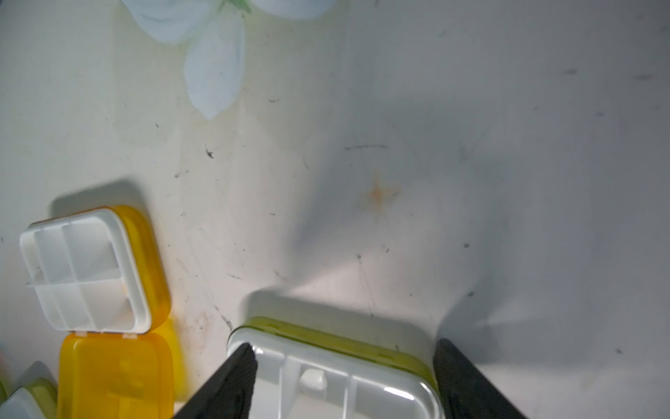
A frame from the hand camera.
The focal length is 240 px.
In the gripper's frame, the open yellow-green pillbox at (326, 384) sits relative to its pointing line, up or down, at 0.02 m down.
